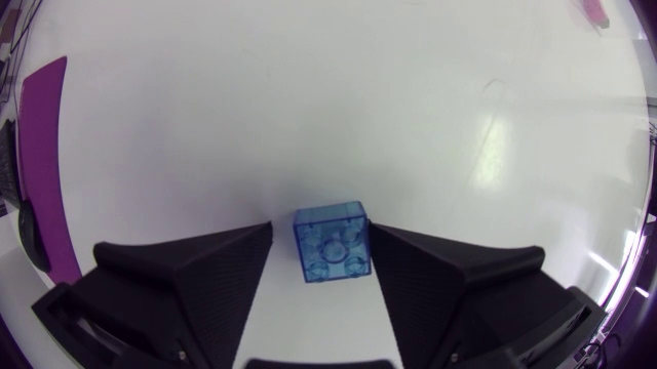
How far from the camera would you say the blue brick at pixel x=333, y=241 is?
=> approximately 3.9 inches
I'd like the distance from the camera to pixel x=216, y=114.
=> approximately 4.3 inches
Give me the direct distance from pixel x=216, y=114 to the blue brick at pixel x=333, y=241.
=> approximately 3.3 inches
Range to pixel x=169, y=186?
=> approximately 4.5 inches
